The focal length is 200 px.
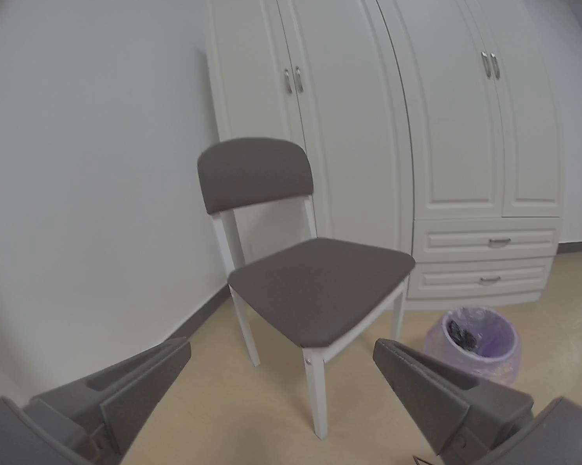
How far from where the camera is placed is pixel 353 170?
755 millimetres

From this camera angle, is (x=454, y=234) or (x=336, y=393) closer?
(x=336, y=393)

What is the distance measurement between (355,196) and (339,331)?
604mm

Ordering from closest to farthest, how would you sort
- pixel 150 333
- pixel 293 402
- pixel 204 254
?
pixel 293 402
pixel 150 333
pixel 204 254

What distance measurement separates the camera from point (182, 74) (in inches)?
33.51

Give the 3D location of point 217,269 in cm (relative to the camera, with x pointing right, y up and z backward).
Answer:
(-42.9, -21.4, -112.2)

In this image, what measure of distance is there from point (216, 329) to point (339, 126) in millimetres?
1070

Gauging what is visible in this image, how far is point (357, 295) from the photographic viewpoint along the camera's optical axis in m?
0.362

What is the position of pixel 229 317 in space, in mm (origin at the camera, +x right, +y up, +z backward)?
(-328, -453, -1000)

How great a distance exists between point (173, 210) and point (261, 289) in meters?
0.677

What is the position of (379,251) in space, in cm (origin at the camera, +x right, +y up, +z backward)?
(24.7, -5.0, -54.1)

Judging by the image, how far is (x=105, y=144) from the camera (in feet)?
1.755

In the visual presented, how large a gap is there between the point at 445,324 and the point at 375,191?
518 millimetres

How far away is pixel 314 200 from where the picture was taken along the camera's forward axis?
840 millimetres

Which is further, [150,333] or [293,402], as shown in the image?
[150,333]

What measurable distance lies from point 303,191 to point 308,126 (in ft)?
0.928

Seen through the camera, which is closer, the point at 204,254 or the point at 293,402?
the point at 293,402

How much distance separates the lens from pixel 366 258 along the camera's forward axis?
508 mm

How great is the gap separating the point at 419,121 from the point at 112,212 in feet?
3.804

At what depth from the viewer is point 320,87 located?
68.8 centimetres

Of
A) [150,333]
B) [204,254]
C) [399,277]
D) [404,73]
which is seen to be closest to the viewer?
[399,277]

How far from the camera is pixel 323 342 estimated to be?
10.91 inches

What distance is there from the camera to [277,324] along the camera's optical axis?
0.327 meters
